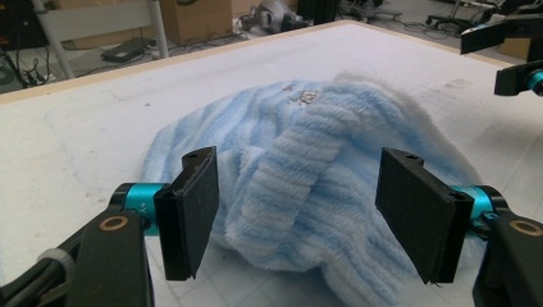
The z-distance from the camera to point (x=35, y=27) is 186 cm.
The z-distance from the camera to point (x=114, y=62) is 195 cm.
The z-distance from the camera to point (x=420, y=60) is 48 cm.
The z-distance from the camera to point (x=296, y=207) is 14 cm.
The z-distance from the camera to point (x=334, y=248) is 14 cm.
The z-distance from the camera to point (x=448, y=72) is 44 cm.
